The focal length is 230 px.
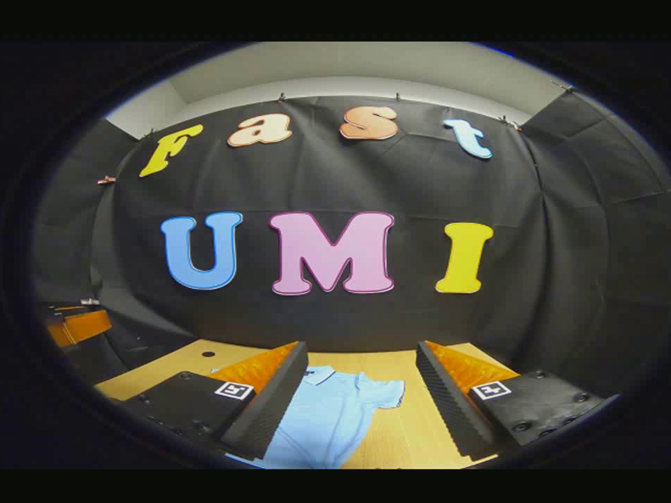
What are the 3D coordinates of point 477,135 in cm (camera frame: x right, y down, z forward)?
(56.2, -55.8, 66.3)

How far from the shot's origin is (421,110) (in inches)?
25.81

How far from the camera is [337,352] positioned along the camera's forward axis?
0.755m

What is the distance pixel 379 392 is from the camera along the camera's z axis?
48.5cm

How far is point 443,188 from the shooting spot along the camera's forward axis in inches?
26.49

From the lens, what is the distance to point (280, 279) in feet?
2.356

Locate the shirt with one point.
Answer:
(325,426)

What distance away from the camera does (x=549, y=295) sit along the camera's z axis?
0.607m

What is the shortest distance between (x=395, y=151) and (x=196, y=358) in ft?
3.771

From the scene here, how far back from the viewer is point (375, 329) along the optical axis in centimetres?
72.4

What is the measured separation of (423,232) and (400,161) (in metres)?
0.285

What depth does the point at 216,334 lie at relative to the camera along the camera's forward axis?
729mm

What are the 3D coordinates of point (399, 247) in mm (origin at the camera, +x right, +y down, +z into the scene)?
(204, -15, 691)

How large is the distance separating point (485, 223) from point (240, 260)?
0.890 meters

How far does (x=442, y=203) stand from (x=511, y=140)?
1.934ft
